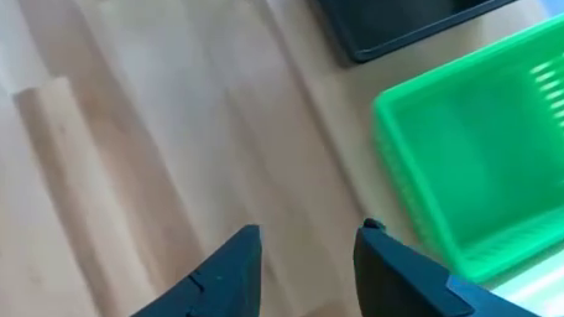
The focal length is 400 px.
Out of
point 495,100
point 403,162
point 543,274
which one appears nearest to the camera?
point 403,162

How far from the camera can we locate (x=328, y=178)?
32.5cm

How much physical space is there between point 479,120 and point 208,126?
21.5 centimetres

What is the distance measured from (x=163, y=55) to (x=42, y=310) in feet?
0.702

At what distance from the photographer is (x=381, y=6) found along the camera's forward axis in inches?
13.02

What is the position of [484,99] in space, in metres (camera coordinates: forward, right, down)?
(0.321, 0.159, -0.046)

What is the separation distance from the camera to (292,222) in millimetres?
316

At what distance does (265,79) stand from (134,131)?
11.3 cm

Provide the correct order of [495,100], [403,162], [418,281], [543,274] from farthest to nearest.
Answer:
[495,100]
[543,274]
[403,162]
[418,281]

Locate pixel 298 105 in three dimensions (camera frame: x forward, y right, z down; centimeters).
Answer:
(33.3, 1.4, -4.3)

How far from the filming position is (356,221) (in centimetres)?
32.2

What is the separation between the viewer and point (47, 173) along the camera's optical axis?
0.985ft

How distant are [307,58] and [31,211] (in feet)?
0.810

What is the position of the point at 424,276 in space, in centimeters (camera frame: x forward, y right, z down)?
(7.4, 2.7, 2.2)

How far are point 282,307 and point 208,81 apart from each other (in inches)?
7.41

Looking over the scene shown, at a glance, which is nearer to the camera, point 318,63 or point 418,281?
point 418,281

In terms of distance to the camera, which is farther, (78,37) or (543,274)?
(78,37)

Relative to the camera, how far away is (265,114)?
328mm

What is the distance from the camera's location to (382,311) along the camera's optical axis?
0.276 feet

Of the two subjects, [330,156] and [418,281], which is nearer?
[418,281]

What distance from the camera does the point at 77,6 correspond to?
326 millimetres

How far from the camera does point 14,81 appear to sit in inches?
12.20

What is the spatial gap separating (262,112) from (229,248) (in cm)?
24.8
